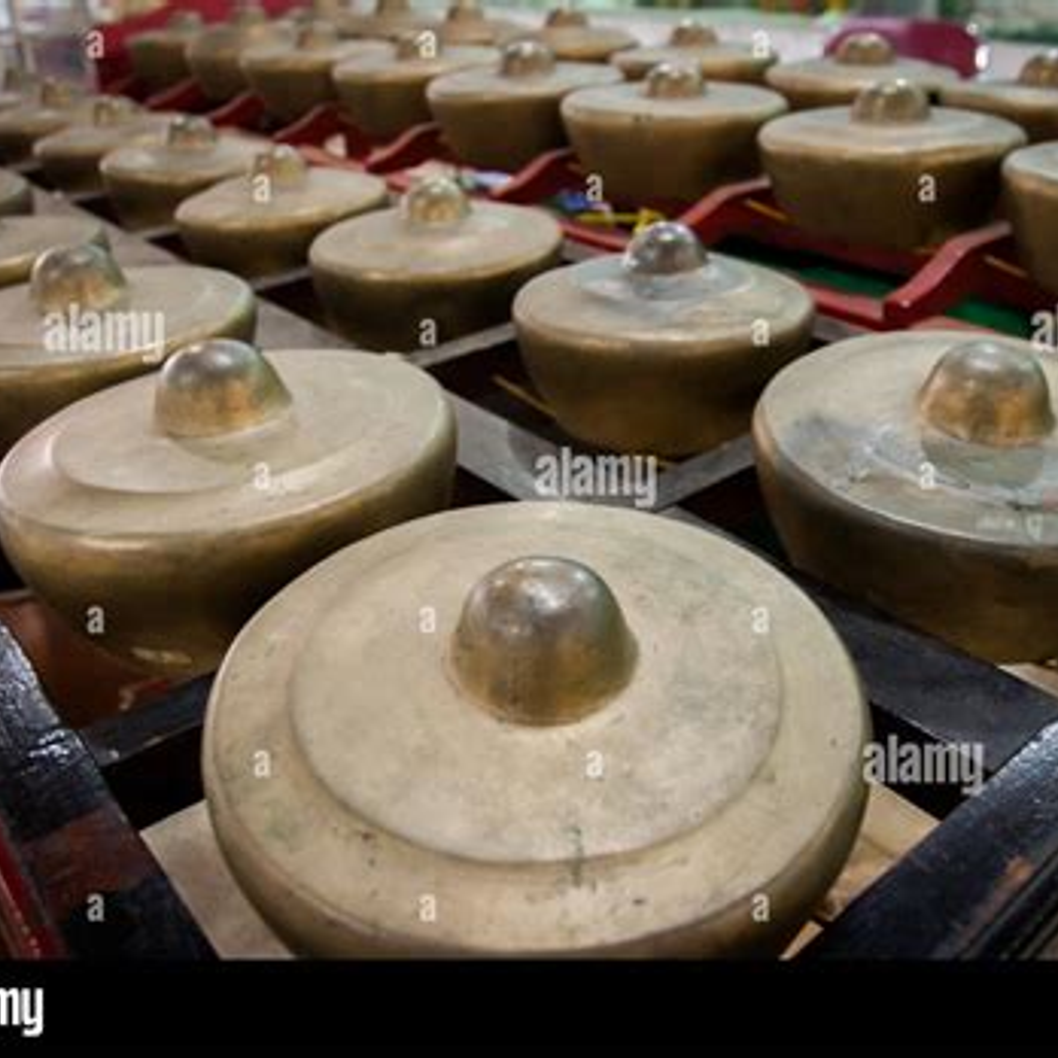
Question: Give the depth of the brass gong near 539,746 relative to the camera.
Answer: 51 cm

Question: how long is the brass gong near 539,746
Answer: 21 cm

